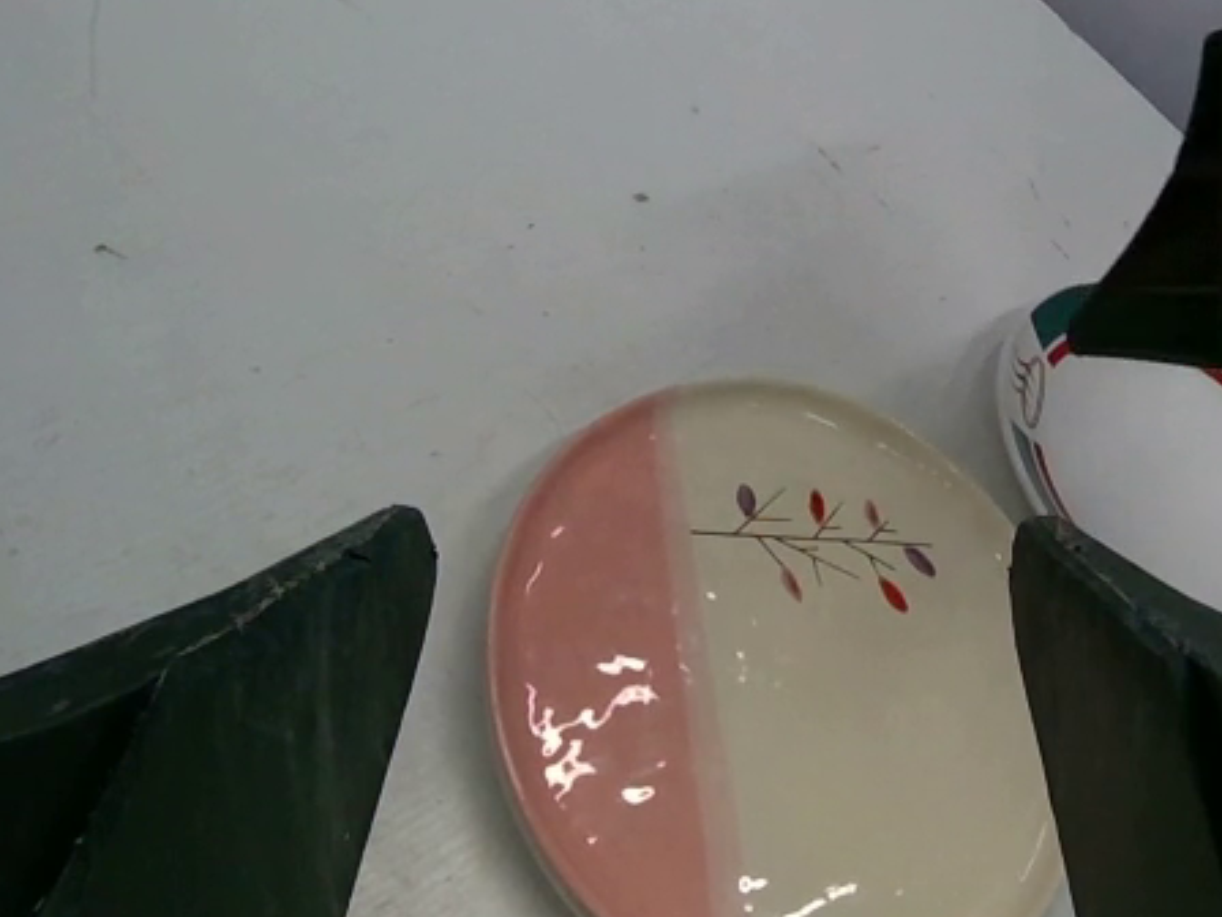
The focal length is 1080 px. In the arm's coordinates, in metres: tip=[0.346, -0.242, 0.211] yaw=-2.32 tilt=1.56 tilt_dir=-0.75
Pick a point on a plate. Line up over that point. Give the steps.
Plate: at (1215, 476)
Where the gripper would land: (473, 894)
Error right in the picture ~ 0.310 m
Error up in the picture ~ 0.216 m
Picture right, in the arm's axes = (cos(yaw), sin(yaw)) = (cos(-2.32), sin(-2.32)) = (-0.681, -0.732)
Picture up, in the arm's axes = (-sin(yaw), cos(yaw)) = (0.732, -0.681)
Move = error right * picture right + error up * picture up = 0.310 * (-0.681, -0.732) + 0.216 * (0.732, -0.681) = (-0.053, -0.374) m
Target = tip + move = (0.346, -0.242) + (-0.053, -0.374) = (0.293, -0.616) m
Distance to move = sqrt((-0.053)**2 + (-0.374)**2) = 0.378 m
Lined up already (within 0.02 m)? 0.378 >= 0.02, so no
